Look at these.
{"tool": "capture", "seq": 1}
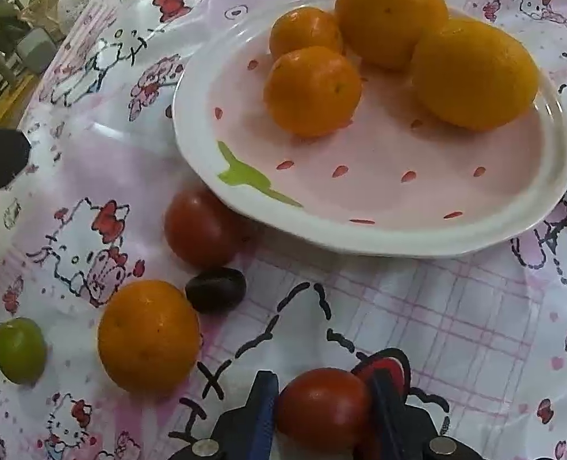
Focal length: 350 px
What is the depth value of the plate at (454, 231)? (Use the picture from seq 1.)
12 cm
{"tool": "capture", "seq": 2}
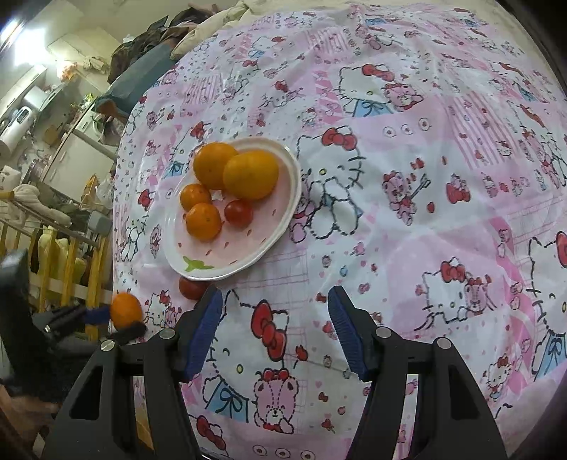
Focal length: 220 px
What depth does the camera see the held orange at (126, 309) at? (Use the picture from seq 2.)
16 cm
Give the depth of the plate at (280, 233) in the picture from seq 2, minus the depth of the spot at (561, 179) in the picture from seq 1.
8 cm
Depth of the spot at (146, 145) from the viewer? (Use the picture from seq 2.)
41 cm
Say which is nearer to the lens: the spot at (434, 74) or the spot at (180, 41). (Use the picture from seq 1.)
the spot at (434, 74)
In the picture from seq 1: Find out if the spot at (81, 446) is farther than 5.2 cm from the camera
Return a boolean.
true
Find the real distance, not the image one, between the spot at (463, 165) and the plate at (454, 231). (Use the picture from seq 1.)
5 cm
